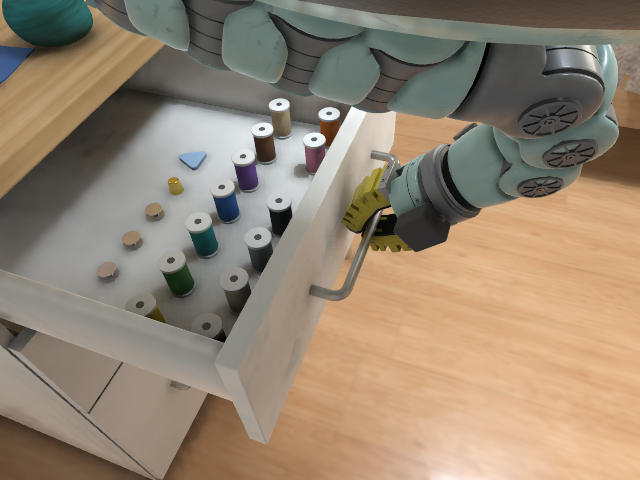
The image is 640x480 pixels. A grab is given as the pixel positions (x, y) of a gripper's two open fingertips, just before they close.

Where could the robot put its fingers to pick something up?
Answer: [[116, 250], [150, 234]]

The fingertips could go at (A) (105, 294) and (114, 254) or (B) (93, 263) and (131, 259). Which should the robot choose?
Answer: A

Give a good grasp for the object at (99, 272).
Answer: [[90, 284], [127, 263]]

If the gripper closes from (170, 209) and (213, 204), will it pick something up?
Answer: No

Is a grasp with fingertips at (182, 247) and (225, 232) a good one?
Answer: Yes

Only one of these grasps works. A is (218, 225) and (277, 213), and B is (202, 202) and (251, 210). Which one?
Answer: B

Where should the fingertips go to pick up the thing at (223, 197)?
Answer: [[206, 211], [247, 200]]

